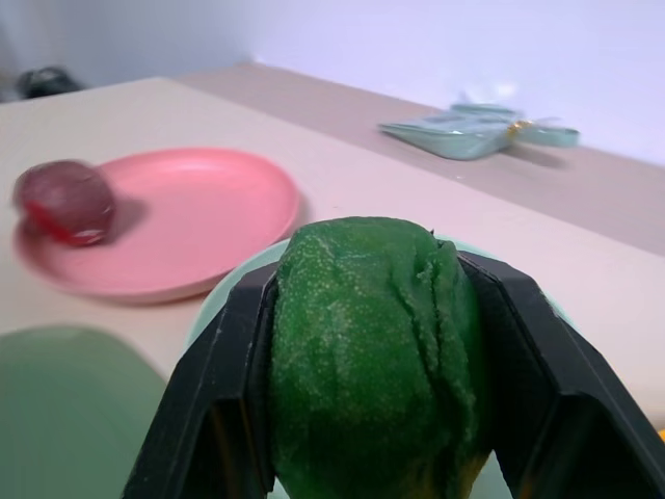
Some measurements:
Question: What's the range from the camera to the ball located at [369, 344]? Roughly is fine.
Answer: 6 cm

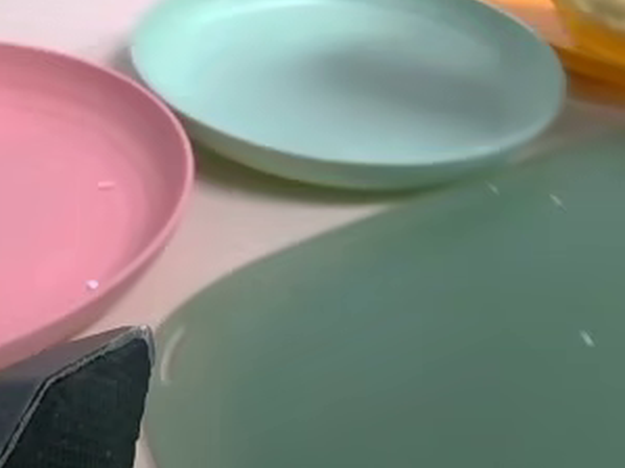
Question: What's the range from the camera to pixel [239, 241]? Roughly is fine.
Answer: 29 cm

